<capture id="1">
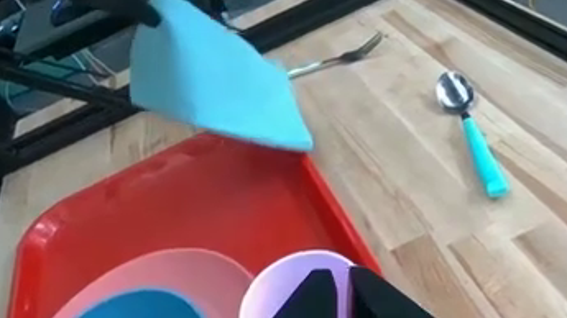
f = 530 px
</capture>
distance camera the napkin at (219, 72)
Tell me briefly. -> 0.517 metres, roughly.
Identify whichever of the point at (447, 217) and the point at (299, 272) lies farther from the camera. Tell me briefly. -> Farther: the point at (447, 217)
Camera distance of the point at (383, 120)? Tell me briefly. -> It's about 0.611 metres away.
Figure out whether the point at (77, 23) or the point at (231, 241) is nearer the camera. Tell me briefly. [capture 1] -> Pretty sure it's the point at (231, 241).
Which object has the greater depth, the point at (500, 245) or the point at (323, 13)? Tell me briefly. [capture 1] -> The point at (323, 13), it's more distant.
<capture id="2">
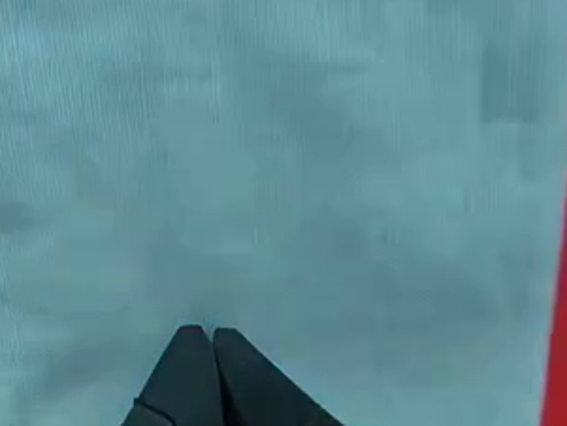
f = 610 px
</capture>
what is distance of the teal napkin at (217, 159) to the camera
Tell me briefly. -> Its depth is about 0.103 metres.
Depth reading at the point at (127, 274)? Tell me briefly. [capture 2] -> Roughly 0.103 metres from the viewpoint.
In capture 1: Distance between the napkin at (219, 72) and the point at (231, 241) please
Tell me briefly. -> Roughly 0.169 metres.
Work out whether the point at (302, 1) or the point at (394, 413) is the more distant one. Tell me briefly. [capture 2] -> The point at (394, 413).
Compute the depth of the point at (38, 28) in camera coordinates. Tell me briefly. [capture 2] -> Looks like 0.091 metres.
